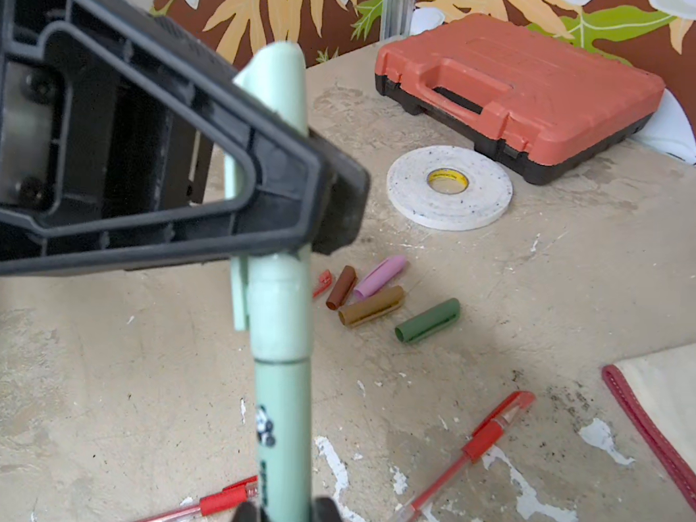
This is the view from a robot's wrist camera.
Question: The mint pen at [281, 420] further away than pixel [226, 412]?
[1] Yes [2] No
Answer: 2

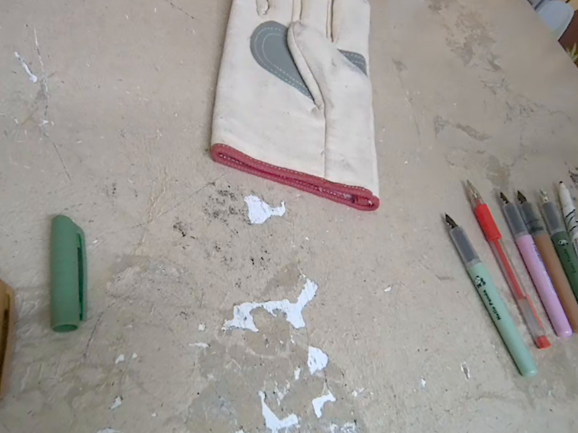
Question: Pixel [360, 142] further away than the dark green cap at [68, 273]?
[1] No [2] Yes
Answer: 2

